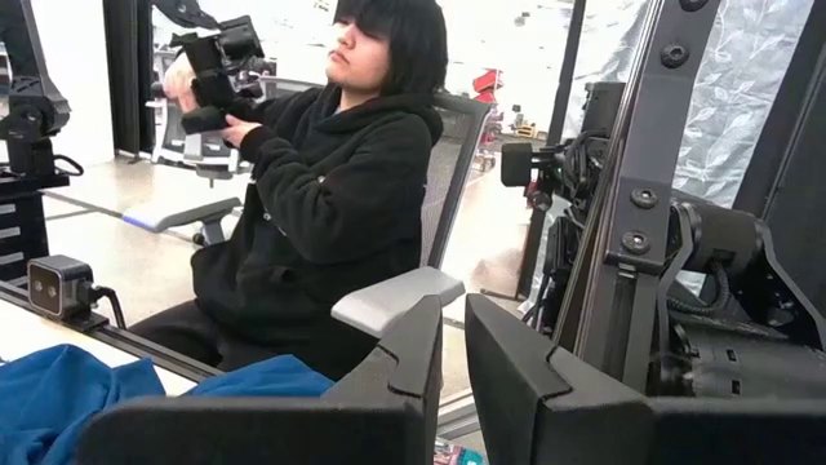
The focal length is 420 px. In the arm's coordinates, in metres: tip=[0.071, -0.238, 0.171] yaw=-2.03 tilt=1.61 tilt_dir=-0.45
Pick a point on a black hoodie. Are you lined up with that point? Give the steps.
Black hoodie: pixel (325, 239)
Spot straight below the gripper: below the image
Error right in the image ~ -0.110 m
Error up in the image ~ 0.415 m
Image right, in the arm's axes = (cos(yaw), sin(yaw)) = (cos(-2.03), sin(-2.03)) = (-0.443, -0.896)
Image up, in the arm's axes = (-sin(yaw), cos(yaw)) = (0.896, -0.443)
Move = error right * image right + error up * image up = -0.110 * (-0.443, -0.896) + 0.415 * (0.896, -0.443) = (0.421, -0.085) m
New position = tip + move = (0.071, -0.238) + (0.421, -0.085) = (0.492, -0.323) m
Distance to move = sqrt(0.421**2 + (-0.085)**2) = 0.429 m
Lined up (within 0.02 m)? 0.429 >= 0.02, so no
